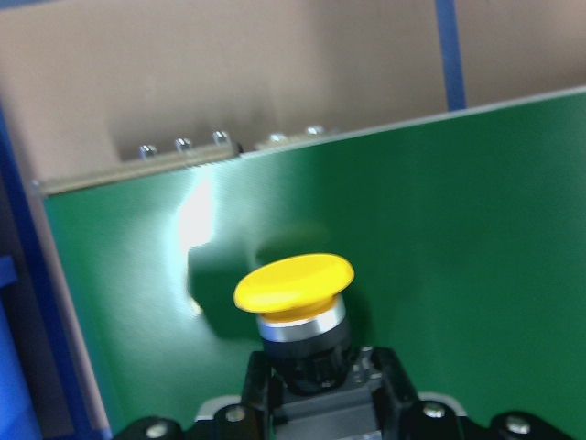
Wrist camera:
What's the span of the yellow-capped push-button seen at (296, 288) along its longest direction? Answer: Roughly 4.1 centimeters.
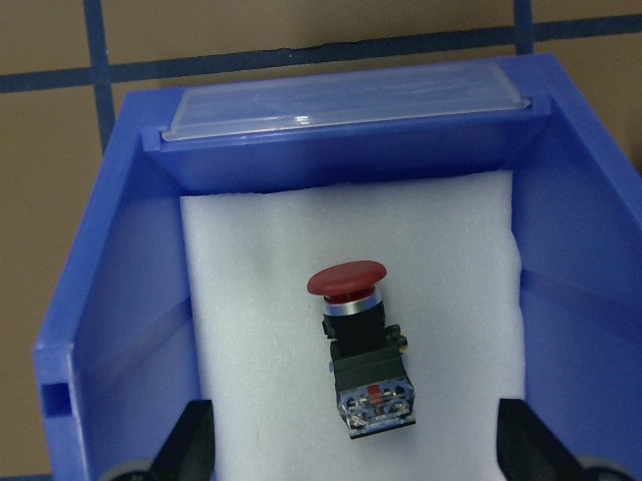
What's the span of the red cap seen at (344, 283) along its longest direction? Answer: Roughly 3.6 centimeters.
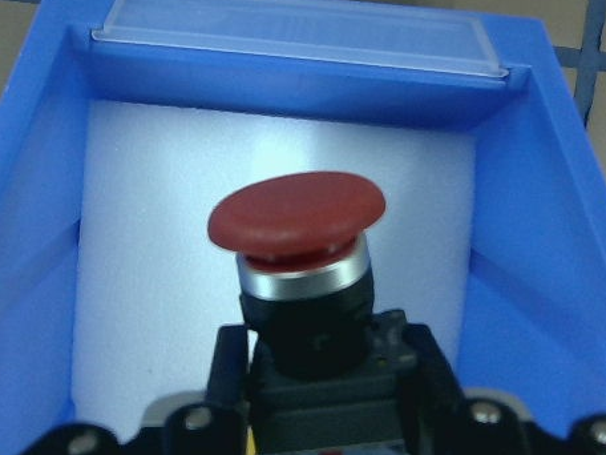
What's the span of the red-capped button seen at (297, 218) along its longest direction? Answer: Roughly 3.9 centimeters.
